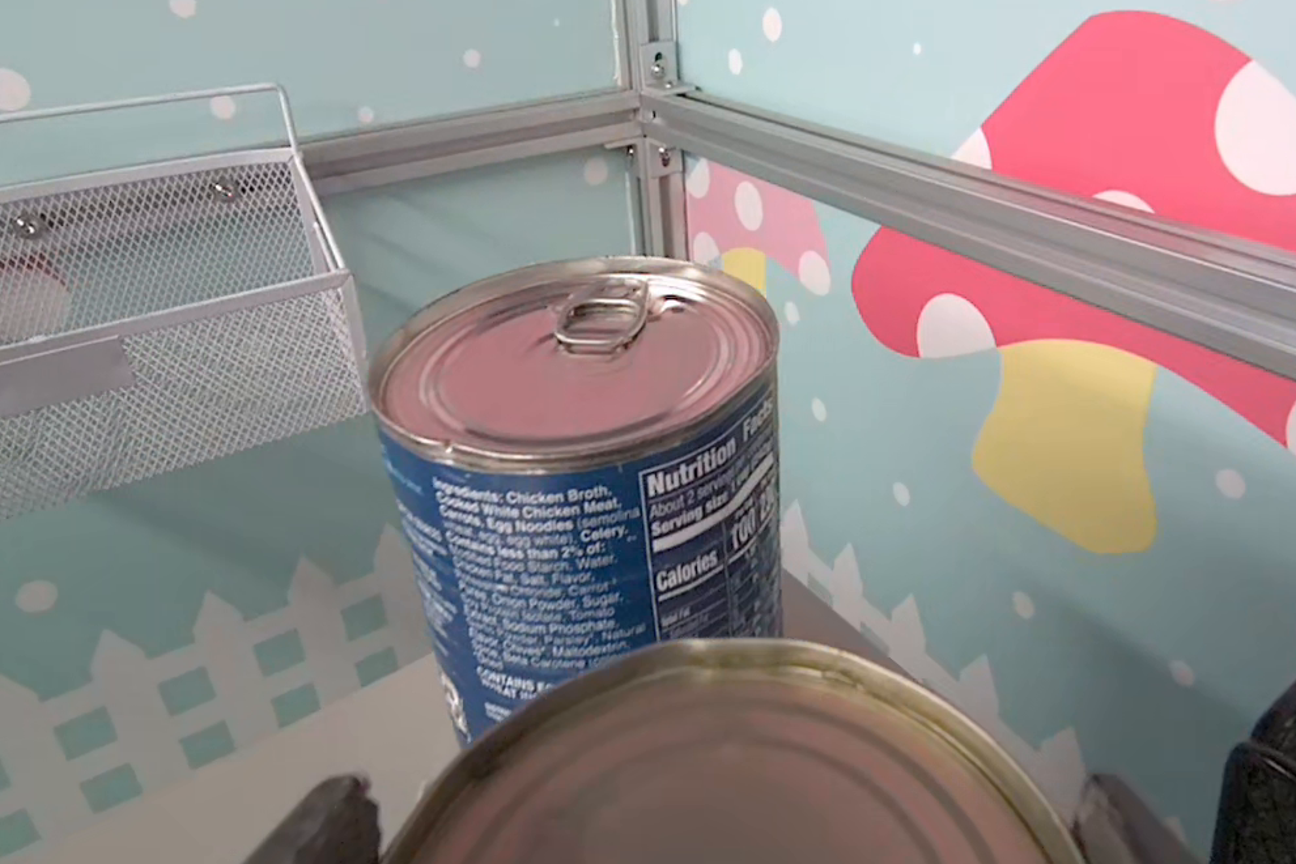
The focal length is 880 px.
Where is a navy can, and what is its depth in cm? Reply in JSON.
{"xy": [576, 399], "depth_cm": 16.9}
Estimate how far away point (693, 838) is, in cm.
9.2
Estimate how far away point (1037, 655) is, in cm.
47.5
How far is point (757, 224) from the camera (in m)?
0.605
